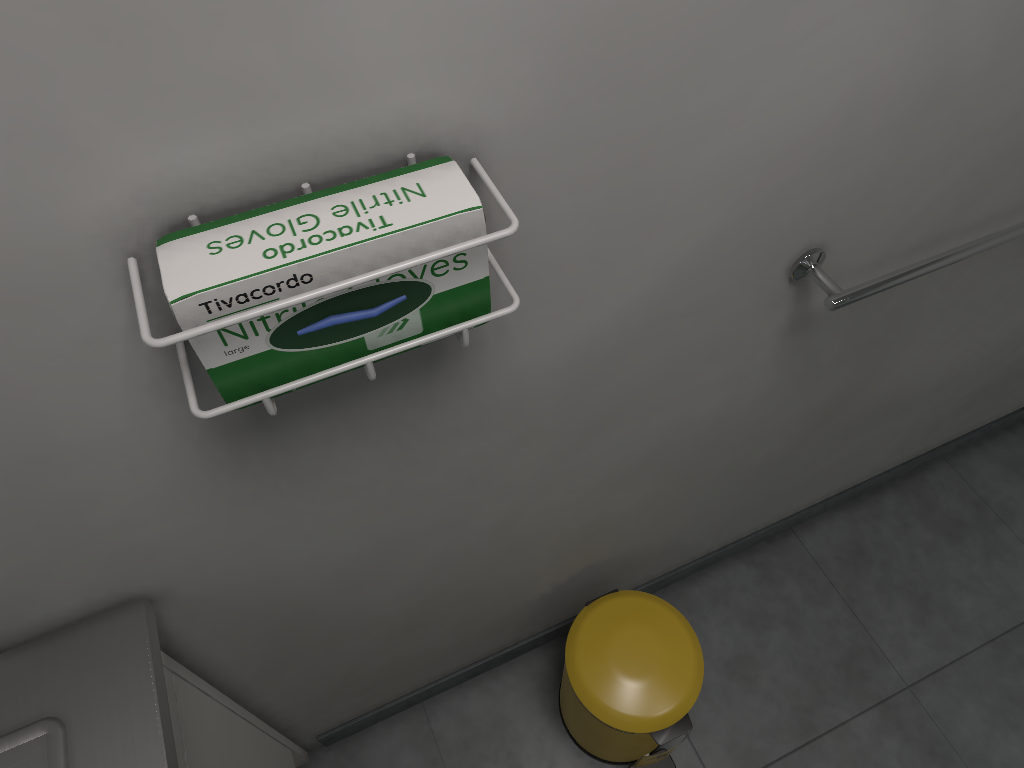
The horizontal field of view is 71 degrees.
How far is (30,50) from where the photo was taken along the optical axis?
375 mm

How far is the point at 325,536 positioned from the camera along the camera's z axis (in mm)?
883

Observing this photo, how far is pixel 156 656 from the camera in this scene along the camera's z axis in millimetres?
784

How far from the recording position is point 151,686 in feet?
2.468

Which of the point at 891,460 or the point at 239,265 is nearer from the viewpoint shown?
the point at 239,265

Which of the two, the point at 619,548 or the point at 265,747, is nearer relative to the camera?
the point at 265,747

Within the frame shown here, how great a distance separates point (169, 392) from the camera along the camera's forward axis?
0.596m

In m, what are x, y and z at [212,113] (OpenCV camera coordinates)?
(-0.184, -0.166, 0.439)

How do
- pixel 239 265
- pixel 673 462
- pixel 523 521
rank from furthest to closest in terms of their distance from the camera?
1. pixel 673 462
2. pixel 523 521
3. pixel 239 265

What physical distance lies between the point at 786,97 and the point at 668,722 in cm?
102.2

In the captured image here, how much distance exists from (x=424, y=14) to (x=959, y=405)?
165.0cm

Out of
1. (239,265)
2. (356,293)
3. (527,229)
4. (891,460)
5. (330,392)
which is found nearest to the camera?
(239,265)

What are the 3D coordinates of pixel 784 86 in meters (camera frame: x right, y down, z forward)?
(0.241, -0.263, 0.630)

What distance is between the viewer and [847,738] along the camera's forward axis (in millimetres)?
1533

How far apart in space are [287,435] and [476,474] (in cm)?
29.1

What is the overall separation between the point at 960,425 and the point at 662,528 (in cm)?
93.2

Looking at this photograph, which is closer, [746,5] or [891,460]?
[746,5]

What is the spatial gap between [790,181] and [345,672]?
1.072m

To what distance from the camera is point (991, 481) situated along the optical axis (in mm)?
1889

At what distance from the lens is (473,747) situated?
1.535 meters

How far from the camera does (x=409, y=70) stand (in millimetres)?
472

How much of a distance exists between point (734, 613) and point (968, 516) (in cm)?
68.8

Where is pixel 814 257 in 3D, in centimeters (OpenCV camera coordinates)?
(36.2, -15.1, 85.5)
